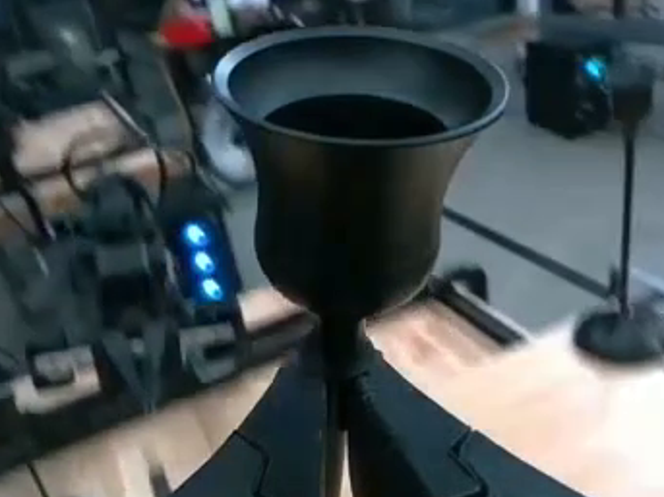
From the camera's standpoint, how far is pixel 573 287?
2348 millimetres

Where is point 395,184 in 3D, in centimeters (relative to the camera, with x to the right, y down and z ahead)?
(0.8, -0.8, 8.6)

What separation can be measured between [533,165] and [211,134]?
67.24 inches

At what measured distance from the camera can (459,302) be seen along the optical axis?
32.46 inches

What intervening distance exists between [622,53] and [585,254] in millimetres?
1625

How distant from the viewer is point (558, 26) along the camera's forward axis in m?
3.79

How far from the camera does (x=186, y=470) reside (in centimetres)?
63.7

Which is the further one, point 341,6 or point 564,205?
point 341,6

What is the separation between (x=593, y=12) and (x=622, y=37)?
12.71 inches

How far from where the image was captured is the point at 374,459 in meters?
0.08

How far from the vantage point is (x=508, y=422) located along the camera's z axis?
439 millimetres

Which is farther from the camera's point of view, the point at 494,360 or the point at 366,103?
the point at 494,360

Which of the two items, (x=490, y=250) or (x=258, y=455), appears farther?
(x=490, y=250)

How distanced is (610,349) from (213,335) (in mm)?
329

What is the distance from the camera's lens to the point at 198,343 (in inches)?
22.55

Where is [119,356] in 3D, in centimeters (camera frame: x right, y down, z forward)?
(-17.5, 8.9, 50.1)

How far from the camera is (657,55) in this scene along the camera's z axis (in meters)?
3.59
